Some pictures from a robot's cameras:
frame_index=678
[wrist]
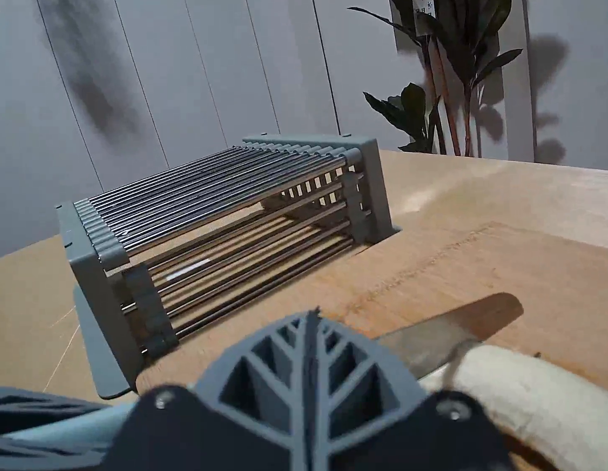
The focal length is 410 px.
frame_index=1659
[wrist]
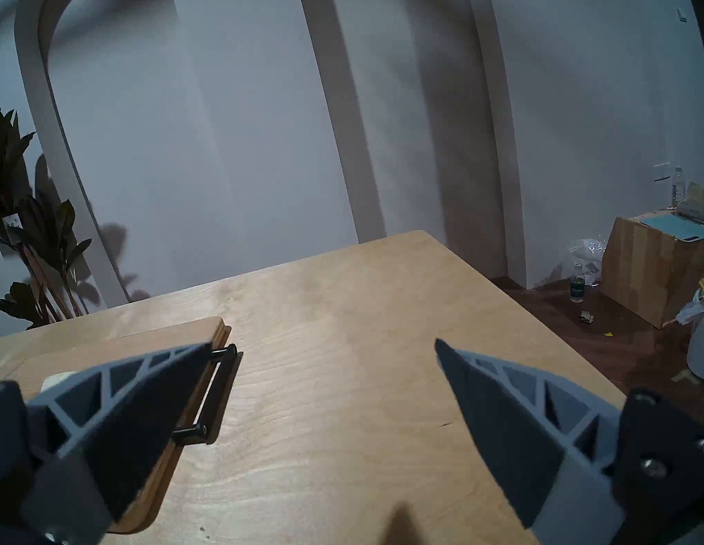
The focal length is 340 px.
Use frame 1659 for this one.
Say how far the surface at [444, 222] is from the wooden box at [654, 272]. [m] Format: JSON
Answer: {"value_m": 0.94}
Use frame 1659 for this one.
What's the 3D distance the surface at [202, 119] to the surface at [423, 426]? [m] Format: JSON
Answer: {"value_m": 1.64}
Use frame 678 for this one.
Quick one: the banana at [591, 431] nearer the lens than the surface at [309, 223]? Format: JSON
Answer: {"value": true}
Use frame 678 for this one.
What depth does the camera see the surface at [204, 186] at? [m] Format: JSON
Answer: {"value_m": 0.33}
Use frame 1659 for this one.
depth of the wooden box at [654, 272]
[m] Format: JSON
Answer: {"value_m": 1.19}
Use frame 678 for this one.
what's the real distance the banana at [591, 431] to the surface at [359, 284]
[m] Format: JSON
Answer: {"value_m": 0.16}
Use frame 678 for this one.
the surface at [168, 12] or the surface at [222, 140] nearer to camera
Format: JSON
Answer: {"value": "surface at [168, 12]"}
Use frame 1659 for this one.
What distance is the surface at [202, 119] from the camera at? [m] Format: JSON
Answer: {"value_m": 1.44}
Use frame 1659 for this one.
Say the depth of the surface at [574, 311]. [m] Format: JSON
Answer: {"value_m": 1.47}
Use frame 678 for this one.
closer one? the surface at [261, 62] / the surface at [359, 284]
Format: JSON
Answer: {"value": "surface at [359, 284]"}
